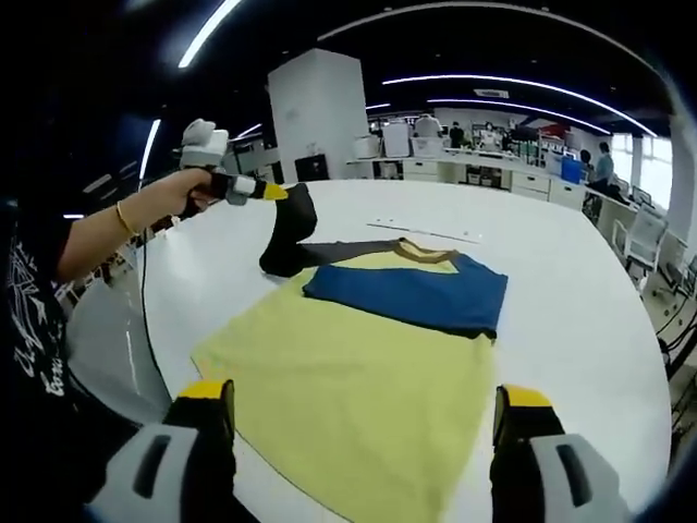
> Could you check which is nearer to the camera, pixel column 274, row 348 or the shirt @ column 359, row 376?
the shirt @ column 359, row 376
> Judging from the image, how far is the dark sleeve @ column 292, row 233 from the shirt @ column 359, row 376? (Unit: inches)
10.4 in
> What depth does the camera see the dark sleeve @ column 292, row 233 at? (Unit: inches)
15.0 in
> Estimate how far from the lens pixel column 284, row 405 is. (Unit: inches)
8.1 in
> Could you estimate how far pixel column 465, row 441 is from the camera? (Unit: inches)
5.9 in
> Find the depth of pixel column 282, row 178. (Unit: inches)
122.9 in
